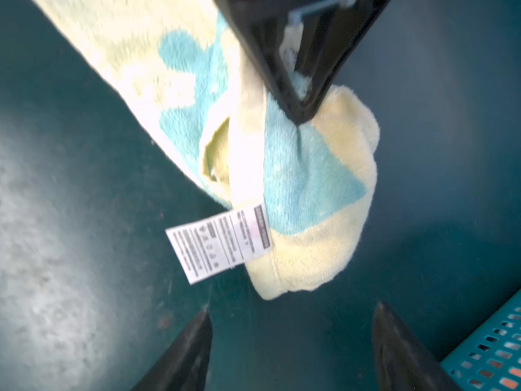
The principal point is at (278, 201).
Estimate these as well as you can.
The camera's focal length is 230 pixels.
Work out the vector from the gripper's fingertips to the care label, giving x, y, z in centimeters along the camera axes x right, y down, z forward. (-3.6, -2.5, 2.9)
